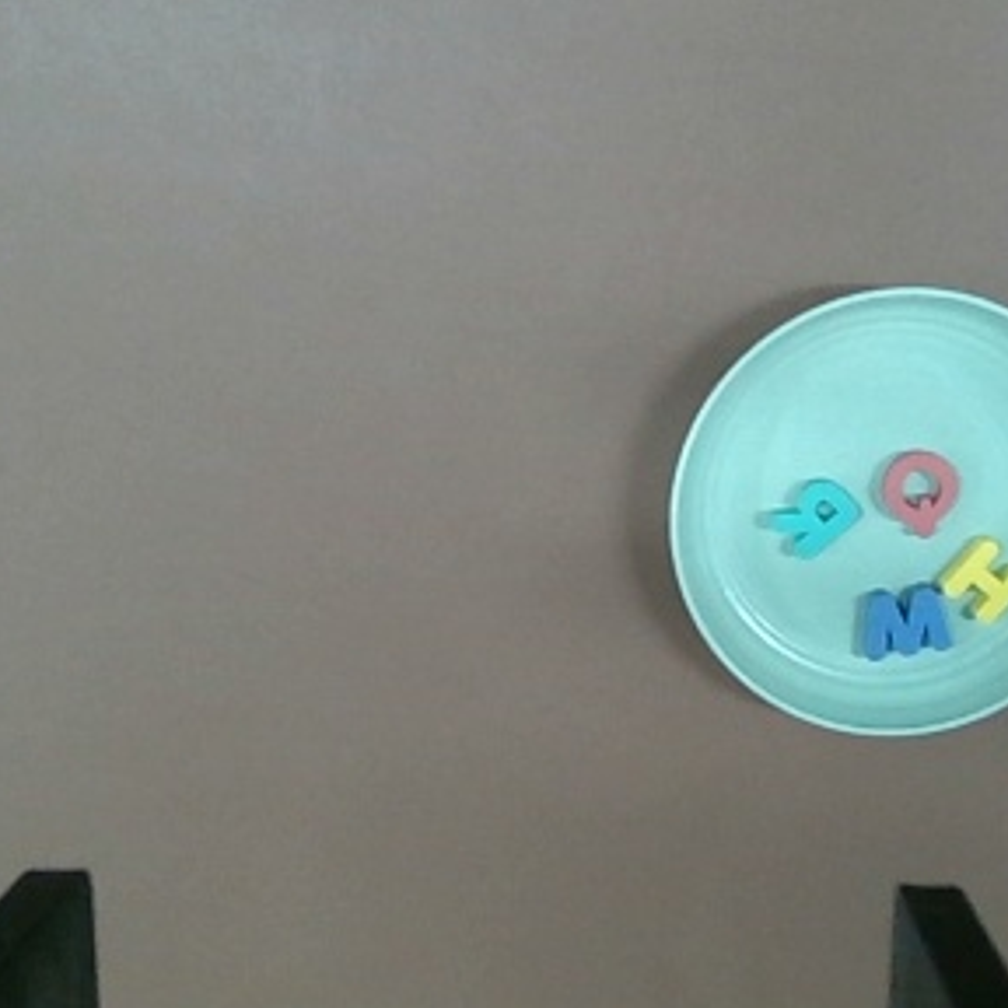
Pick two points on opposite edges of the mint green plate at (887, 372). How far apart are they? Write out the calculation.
Real span ≈ 19.8 cm
Edge pixels: (903, 288), (903, 733)
Span in the image = 733 − 288 = 445 px
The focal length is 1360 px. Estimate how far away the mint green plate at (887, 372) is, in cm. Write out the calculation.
Distance from the camera = focal length × real span ÷ span in the image = 1360 × 19.8 ÷ 445 = 60.5 cm
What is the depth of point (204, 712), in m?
0.63
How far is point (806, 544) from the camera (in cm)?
60.1
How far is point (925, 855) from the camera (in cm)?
64.3
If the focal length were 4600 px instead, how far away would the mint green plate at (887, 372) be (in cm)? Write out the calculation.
Distance from the camera = focal length × real span ÷ span in the image = 4600 × 19.8 ÷ 445 = 204.7 cm
